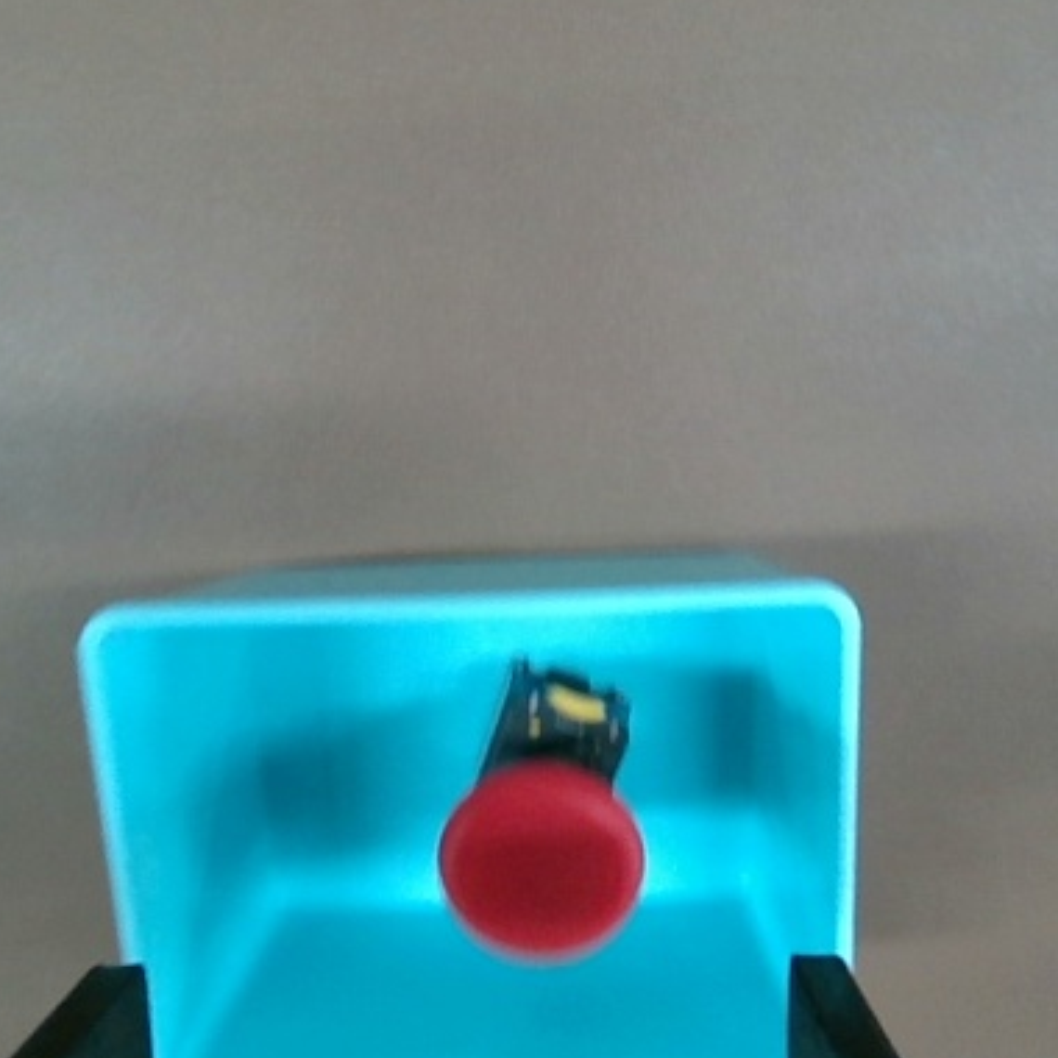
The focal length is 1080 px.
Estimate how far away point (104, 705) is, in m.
0.20
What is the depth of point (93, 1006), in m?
0.14
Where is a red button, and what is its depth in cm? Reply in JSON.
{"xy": [538, 867], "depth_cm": 20.1}
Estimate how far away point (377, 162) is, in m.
0.25
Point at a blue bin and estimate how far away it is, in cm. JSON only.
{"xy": [137, 817], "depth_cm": 21.8}
